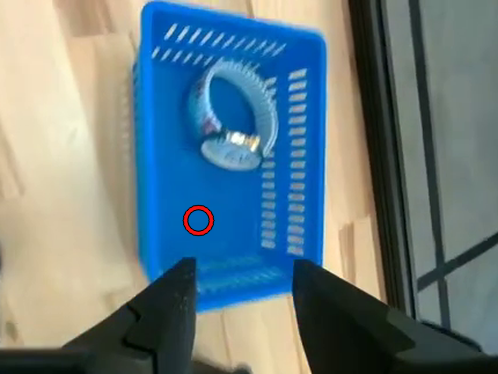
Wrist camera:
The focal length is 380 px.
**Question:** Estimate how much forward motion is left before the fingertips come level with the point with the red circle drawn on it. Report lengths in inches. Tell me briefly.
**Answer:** Still 5.5 inches.

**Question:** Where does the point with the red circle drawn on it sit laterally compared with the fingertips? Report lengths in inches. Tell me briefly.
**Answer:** Estimate: 0.7 inches left.

